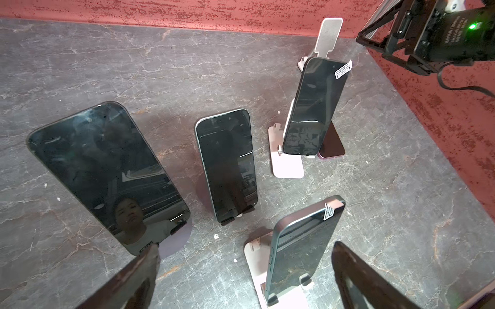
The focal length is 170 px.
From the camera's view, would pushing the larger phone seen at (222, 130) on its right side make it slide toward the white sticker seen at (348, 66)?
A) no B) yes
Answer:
A) no
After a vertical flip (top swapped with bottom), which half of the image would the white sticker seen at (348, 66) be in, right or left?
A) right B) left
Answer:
A) right
